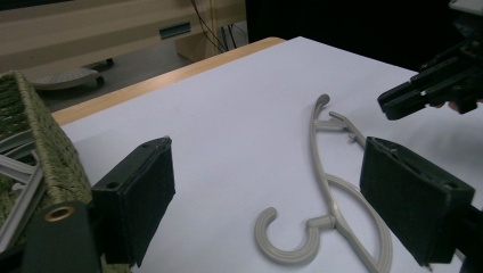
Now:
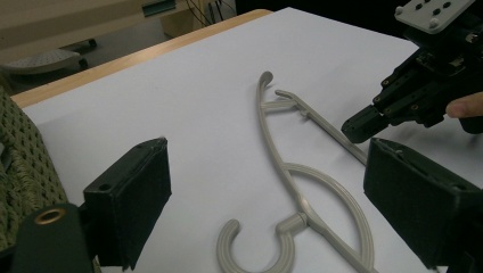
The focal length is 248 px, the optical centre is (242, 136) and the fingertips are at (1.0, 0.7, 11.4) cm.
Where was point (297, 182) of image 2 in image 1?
[333, 191]
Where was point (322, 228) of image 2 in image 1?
[347, 231]
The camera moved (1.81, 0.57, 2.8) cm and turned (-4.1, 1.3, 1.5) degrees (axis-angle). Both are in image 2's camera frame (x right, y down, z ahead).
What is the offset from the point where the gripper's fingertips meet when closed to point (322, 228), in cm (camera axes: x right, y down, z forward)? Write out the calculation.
Same point in image 1: (347, 231)
Lens distortion: too large to triangulate
Depth ≈ 21.7 cm
Right of the camera = (x - centre x) · depth / focal length = (322 - 242) · 21.7 / 248 = 7.0 cm
Down from the camera = (y - centre y) · depth / focal length = (228 - 136) · 21.7 / 248 = 8.0 cm
From the fingertips = (right, down, depth) - fingertips = (7.0, 8.0, 21.7) - (1.0, 0.7, 11.4) = (6.0, 7.3, 10.3) cm
Would closing now pinch that exact spot? no
